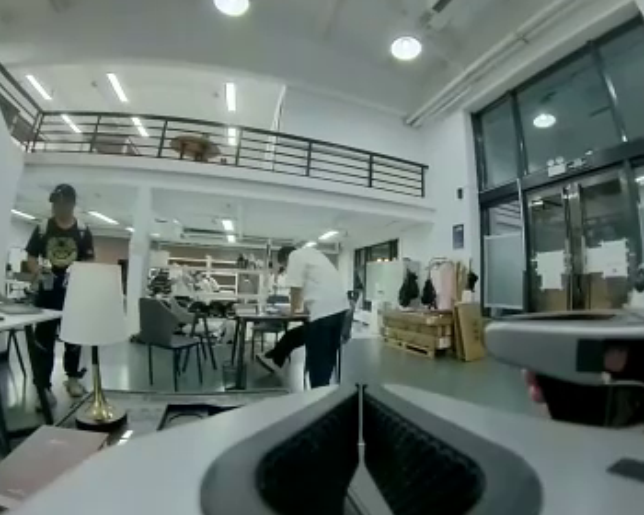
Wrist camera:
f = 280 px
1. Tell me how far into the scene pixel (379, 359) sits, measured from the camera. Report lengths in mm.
The camera is 3533 mm from pixel (379, 359).
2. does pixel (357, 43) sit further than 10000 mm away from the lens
no
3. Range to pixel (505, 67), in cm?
Looks like 340.7 cm.
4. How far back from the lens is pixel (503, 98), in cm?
Somewhere near 397.8 cm.
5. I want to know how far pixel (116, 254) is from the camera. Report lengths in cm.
Looks like 691.7 cm.
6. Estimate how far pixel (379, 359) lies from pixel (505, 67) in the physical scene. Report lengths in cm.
Approximately 502.5 cm.
